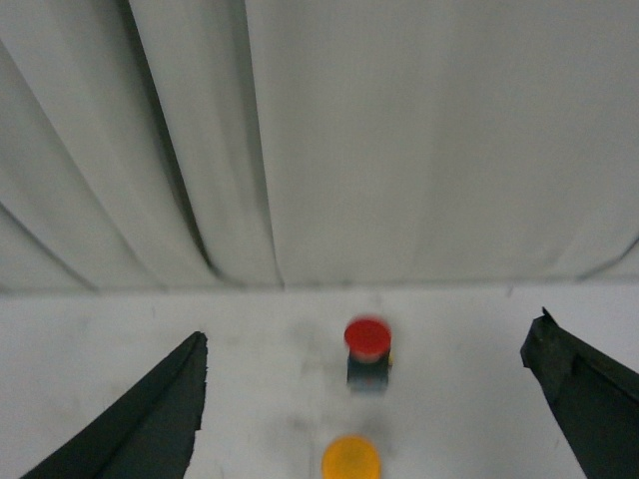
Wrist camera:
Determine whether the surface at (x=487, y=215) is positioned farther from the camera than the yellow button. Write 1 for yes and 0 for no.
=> 1
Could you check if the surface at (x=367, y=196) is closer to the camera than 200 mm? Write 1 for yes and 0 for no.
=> 0
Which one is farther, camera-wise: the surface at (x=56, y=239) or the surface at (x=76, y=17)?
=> surface at (x=56, y=239)
